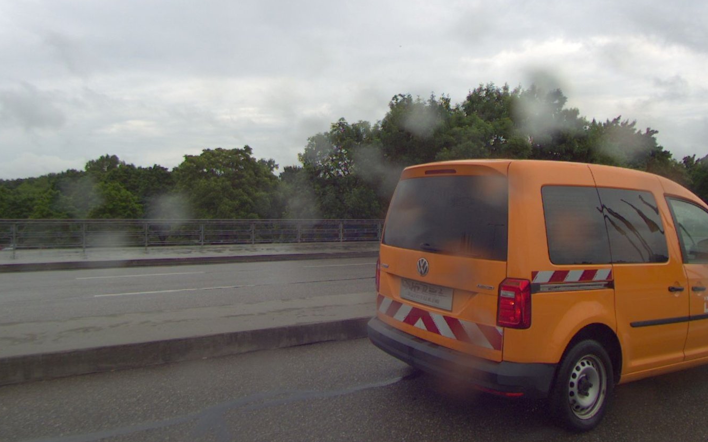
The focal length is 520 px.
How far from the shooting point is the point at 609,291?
375cm

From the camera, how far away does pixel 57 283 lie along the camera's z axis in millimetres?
10101

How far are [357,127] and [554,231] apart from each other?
1013 inches

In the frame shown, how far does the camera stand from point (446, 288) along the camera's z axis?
2974 mm

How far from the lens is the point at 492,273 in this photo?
3150 mm

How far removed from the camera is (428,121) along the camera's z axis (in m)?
28.9

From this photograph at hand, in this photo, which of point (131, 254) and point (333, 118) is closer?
point (131, 254)

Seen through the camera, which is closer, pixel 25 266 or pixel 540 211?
pixel 540 211

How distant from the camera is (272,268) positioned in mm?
3155

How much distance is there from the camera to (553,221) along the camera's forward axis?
3599 millimetres

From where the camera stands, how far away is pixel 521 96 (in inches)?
1193

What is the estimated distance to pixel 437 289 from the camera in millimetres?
2905

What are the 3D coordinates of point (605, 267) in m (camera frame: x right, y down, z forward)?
(1.74, 0.31, 3.73)

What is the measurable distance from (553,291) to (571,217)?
55 cm

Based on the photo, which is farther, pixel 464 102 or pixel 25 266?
pixel 464 102

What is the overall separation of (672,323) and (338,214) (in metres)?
2.98

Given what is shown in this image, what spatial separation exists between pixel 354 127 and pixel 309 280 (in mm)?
26174

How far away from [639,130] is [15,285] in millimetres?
73584

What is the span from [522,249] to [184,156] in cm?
6529

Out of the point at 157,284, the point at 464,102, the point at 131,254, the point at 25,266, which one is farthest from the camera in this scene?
the point at 464,102

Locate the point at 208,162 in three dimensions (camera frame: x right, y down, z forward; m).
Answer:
(-17.55, -6.69, 61.52)

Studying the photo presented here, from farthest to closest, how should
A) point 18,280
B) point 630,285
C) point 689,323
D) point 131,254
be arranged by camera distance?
point 131,254, point 18,280, point 689,323, point 630,285

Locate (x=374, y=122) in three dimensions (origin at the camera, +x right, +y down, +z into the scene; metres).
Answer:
(1.09, -5.13, 28.09)
